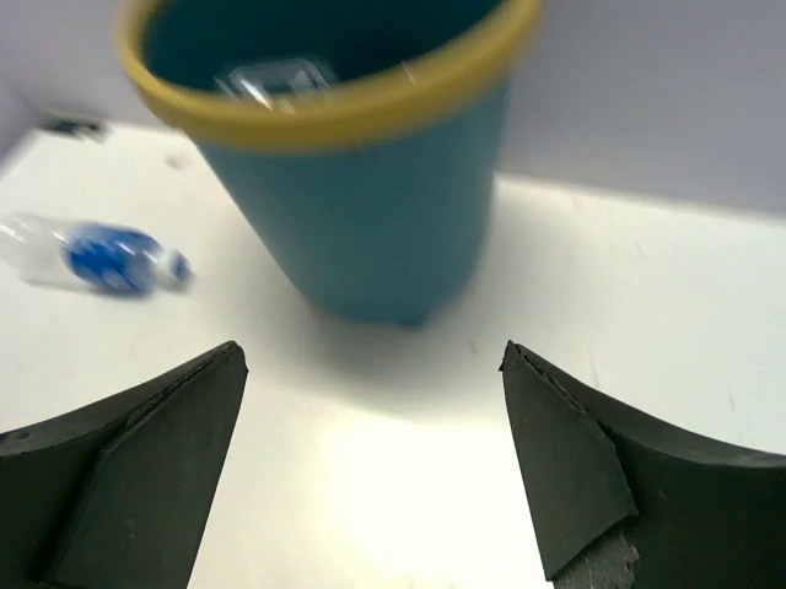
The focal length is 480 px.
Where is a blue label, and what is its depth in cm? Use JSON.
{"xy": [107, 257], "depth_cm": 48.8}
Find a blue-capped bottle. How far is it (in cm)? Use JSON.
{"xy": [53, 252], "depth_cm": 57.8}
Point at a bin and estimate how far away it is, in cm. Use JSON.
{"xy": [361, 178], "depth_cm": 26.1}
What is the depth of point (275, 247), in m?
0.36
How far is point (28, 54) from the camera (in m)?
0.64
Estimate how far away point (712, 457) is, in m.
0.07
